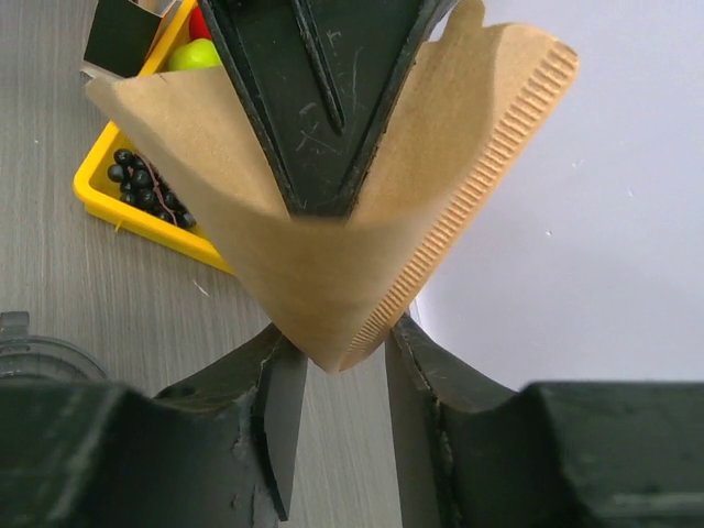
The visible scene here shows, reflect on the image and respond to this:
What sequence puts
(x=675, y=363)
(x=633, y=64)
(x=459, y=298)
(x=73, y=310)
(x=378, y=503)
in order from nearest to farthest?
(x=73, y=310) → (x=675, y=363) → (x=633, y=64) → (x=378, y=503) → (x=459, y=298)

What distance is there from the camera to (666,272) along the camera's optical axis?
0.45 m

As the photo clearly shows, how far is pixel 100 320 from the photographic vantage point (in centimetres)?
41.7

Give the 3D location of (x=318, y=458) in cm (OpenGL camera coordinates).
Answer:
(-4.2, -23.0, -50.7)

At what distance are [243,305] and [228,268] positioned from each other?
0.05 m

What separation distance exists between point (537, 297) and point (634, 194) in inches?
6.43

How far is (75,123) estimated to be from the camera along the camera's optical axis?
464 mm

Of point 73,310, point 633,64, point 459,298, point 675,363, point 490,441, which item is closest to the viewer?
point 490,441

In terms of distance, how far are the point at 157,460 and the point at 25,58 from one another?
581 mm

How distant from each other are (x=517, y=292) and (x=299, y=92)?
1.801 ft

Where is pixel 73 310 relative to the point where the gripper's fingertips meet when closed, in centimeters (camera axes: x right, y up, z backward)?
(-26.4, -2.7, -25.7)

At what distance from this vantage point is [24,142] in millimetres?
429

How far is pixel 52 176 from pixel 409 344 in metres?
0.47

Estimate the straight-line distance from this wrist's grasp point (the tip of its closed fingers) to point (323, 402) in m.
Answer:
0.42

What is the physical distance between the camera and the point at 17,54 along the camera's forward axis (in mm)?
452

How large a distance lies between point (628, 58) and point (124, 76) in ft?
1.88

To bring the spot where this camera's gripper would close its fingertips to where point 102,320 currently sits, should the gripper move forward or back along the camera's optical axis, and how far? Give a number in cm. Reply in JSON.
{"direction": "forward", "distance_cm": 26.9}

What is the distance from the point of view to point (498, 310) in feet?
1.95

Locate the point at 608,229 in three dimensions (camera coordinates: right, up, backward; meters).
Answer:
(0.293, 0.039, -0.491)

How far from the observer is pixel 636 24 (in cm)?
47.5

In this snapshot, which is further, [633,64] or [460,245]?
[460,245]

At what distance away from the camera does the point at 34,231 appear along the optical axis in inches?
16.10

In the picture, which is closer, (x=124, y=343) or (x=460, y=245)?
(x=124, y=343)

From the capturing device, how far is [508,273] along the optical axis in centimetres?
58.6

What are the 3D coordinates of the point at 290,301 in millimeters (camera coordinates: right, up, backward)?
(-14, -9, -96)

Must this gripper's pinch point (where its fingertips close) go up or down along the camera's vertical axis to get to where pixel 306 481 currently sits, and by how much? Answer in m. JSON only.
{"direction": "down", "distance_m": 0.231}

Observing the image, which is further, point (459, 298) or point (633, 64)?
point (459, 298)
